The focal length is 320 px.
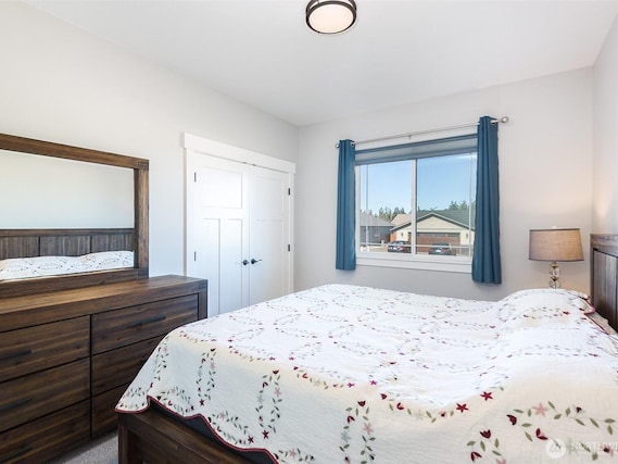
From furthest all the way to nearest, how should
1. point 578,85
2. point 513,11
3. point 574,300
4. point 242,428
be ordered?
point 578,85 → point 513,11 → point 574,300 → point 242,428

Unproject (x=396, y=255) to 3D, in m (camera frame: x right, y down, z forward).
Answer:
(1.00, 0.27, 3.68)

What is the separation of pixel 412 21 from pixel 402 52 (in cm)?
38

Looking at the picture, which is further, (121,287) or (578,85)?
(578,85)

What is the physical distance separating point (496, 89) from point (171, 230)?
3346 mm

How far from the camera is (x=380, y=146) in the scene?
3760 mm

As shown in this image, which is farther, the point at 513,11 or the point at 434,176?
the point at 434,176

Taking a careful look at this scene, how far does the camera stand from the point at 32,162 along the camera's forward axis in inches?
77.2

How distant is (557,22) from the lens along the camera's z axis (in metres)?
2.18

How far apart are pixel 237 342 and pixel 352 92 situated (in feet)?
8.94

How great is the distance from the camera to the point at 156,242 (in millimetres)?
2676

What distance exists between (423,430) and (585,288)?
282cm

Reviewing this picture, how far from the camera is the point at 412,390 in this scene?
1087 mm

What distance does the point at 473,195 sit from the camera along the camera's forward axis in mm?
3345

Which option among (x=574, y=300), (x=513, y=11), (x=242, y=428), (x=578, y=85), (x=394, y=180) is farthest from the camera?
(x=394, y=180)

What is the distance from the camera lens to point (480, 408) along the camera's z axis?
36.3 inches

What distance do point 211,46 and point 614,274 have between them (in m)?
2.98

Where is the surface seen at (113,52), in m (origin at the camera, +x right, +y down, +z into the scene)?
(-1.49, -1.37, 2.37)

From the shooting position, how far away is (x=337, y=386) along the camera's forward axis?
111 centimetres

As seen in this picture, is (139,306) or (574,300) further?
(139,306)

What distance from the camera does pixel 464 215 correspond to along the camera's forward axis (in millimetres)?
3393

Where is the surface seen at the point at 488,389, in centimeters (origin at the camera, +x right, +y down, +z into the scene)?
(53, 47, 97)

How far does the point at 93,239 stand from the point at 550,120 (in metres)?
3.93
